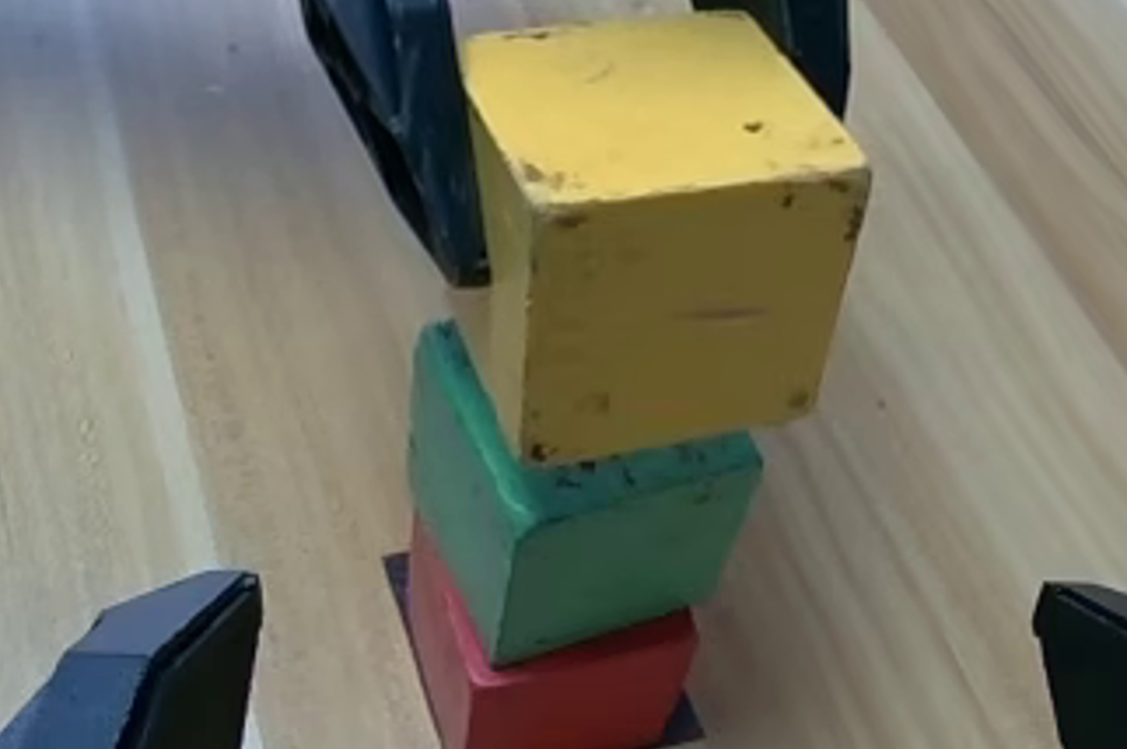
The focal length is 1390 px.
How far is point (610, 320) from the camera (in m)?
0.158
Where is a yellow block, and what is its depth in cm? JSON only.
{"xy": [666, 232], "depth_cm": 15.2}
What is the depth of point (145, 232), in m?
0.323
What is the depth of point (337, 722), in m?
0.258
